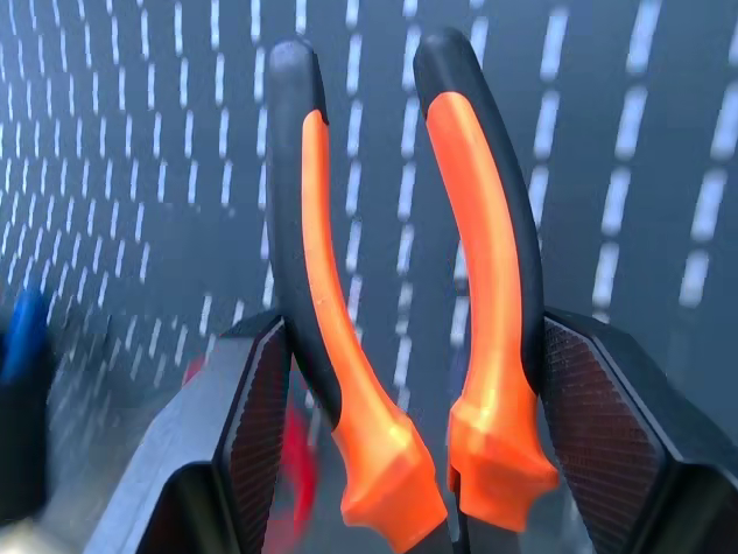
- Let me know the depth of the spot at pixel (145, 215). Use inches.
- Roughly 8.0 in
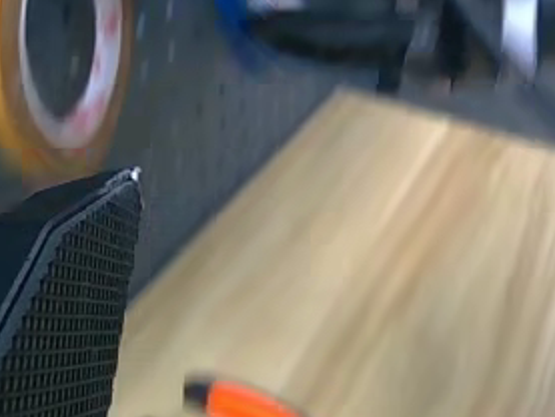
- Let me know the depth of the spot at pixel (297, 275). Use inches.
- Roughly 17.5 in
